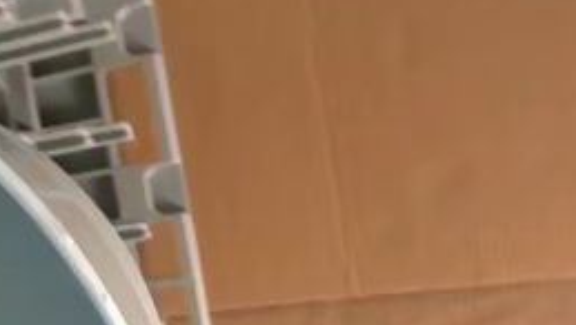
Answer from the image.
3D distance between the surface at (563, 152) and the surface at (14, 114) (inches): 15.2
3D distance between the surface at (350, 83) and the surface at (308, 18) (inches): 2.4
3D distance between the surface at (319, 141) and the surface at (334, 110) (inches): 1.1
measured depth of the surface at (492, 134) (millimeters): 564
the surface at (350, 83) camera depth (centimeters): 57.7
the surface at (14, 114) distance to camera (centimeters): 40.5
